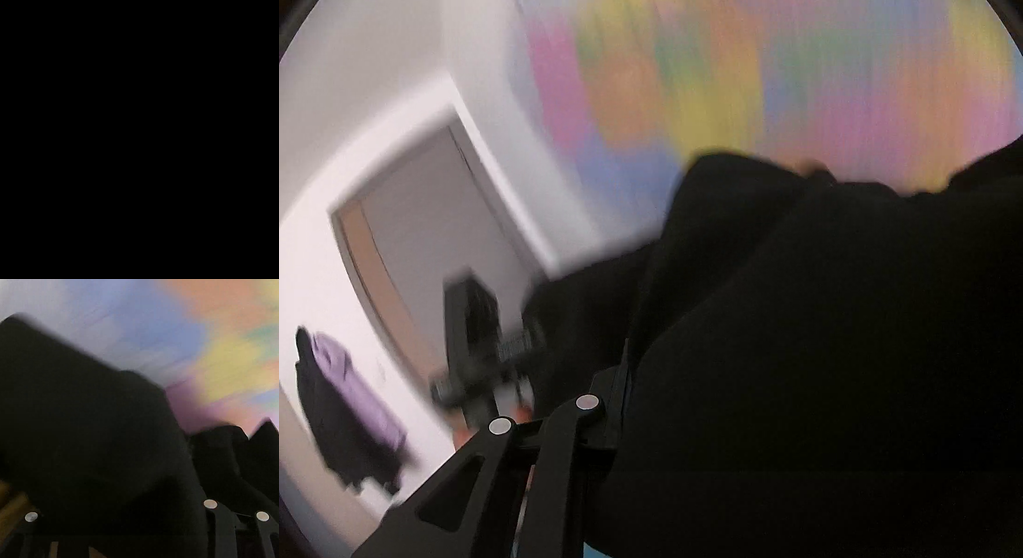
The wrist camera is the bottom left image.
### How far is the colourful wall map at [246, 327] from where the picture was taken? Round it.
8 inches.

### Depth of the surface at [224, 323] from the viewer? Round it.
8 inches.

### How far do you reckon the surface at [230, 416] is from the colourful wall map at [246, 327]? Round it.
5 inches.

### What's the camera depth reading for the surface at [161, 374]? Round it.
9 inches.

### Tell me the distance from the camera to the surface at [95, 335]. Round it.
8 inches.

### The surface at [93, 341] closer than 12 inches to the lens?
Yes.

